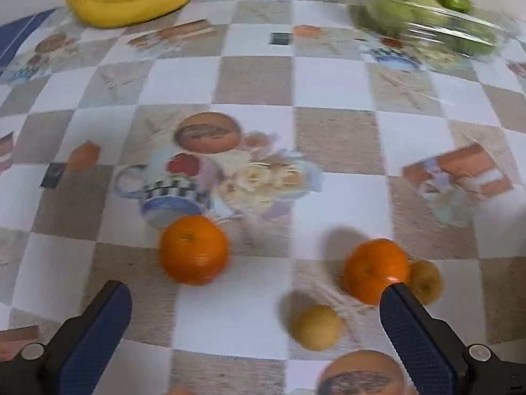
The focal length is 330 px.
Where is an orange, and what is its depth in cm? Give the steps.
Location: (192, 247)
Edge pixels: (168, 275), (216, 226)
Size in the image = √((216 - 168)² + (275 - 226)²) = 69 px
Real size ≈ 3.8 cm
Depth = focal length · real size / size in the image = 330 · 3.8 / 69 = 18.2 cm
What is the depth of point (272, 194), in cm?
21.6
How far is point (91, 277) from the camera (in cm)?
19.4
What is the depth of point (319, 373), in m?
0.160
